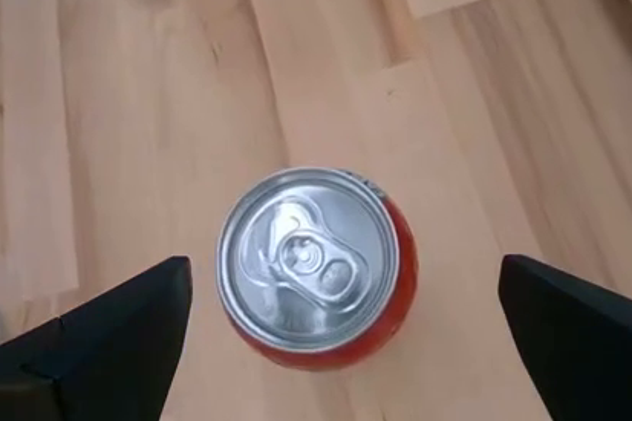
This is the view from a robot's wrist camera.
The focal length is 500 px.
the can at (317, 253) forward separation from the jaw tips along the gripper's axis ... 31 millimeters
